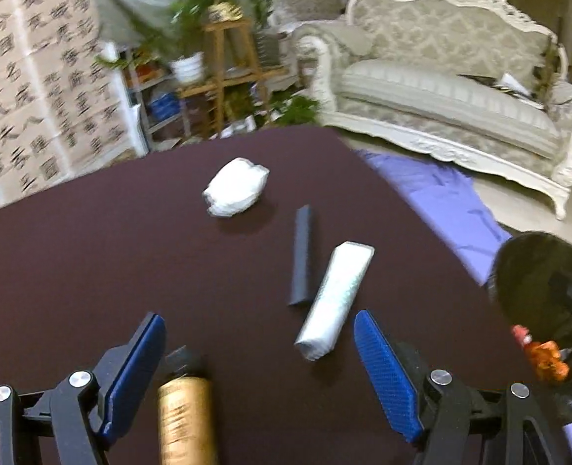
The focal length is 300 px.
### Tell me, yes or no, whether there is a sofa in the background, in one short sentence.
Yes, there is a sofa in the background.

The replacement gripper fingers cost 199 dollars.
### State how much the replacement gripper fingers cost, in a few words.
199 dollars

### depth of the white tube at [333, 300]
7.0 inches

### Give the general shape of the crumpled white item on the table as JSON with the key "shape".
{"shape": "roughly round"}

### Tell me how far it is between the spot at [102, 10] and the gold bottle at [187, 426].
50.1 inches

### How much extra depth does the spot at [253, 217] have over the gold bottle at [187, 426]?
5.8 inches

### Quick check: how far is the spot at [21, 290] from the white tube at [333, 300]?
10.8 inches

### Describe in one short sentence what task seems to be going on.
A gripper seems to be getting ready to pick up one of the small items on the dark table.

